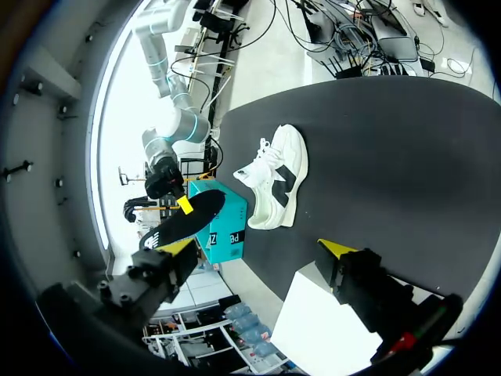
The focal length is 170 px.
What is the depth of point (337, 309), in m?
0.175
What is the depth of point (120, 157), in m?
2.380
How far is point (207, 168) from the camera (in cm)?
335.0
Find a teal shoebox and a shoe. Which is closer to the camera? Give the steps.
Teal shoebox: pixel (221, 238), depth ≈ 63.6 cm
Shoe: pixel (275, 175), depth ≈ 40.1 cm
Depths: 40.1 < 63.6
Closer: shoe
